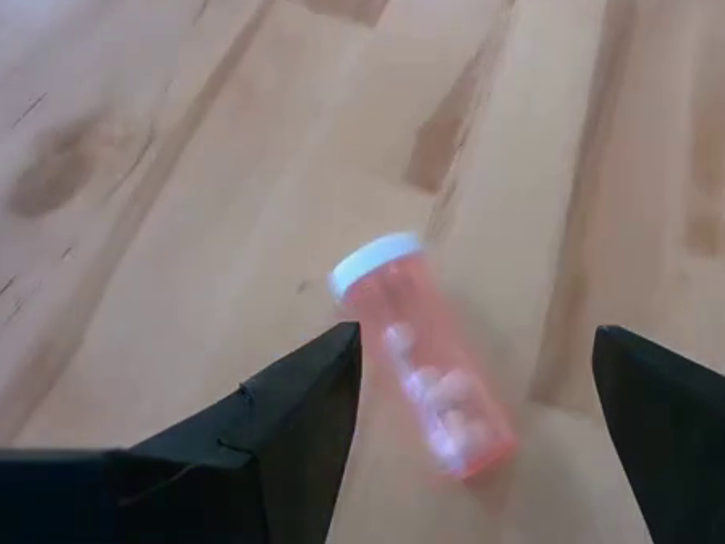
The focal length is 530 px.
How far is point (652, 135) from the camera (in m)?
0.21
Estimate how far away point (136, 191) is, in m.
0.16
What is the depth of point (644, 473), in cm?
8.7
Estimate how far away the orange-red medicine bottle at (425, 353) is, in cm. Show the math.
Actual span ≈ 7.2 cm
Edge pixels: (364, 246), (491, 469)
Apparent span = √((491 - 364)² + (469 - 246)²) = 257 px
Depth = focal length · actual span / apparent span = 530 · 7.2 / 257 = 14.8 cm
